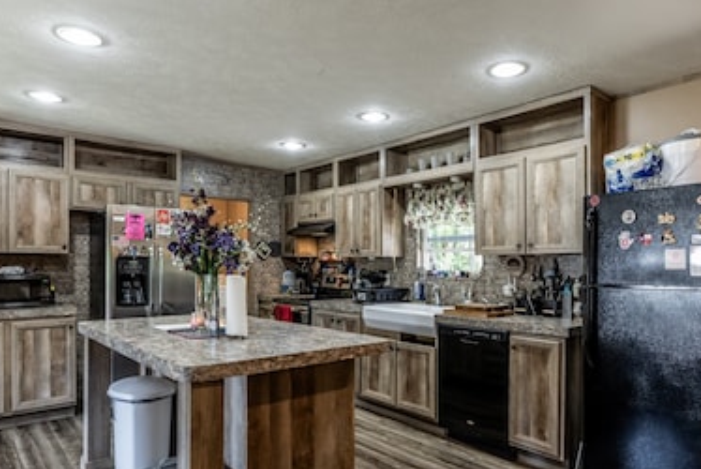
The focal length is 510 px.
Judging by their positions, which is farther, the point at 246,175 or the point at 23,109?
the point at 246,175

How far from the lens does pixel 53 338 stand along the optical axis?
14.2 ft

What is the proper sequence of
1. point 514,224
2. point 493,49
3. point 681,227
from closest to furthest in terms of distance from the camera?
1. point 681,227
2. point 493,49
3. point 514,224

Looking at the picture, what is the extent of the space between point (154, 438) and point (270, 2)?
2.23 metres

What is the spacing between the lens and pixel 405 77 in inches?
130

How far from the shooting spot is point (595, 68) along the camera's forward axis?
3076 millimetres

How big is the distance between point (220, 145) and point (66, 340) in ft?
7.22

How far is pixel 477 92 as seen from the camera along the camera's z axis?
11.7ft

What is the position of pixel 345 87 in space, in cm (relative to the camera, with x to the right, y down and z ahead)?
(-2, -95, 350)

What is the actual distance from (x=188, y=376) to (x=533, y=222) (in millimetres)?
2705

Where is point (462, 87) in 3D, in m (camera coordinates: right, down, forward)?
(0.75, -0.95, 3.45)

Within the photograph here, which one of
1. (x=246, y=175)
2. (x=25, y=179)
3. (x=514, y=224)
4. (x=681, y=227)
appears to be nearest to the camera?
(x=681, y=227)

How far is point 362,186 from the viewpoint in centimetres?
518

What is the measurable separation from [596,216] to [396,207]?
2.40 m

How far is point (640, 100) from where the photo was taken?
134 inches

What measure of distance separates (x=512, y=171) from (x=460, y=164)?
56 centimetres

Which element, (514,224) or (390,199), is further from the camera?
(390,199)

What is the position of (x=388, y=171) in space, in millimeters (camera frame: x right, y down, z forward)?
(386, -582, 4975)

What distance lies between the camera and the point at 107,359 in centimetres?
319

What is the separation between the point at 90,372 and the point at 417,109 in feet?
9.31

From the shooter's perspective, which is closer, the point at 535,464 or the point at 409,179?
the point at 535,464

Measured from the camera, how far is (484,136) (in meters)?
4.09

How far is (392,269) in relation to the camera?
5.21 metres
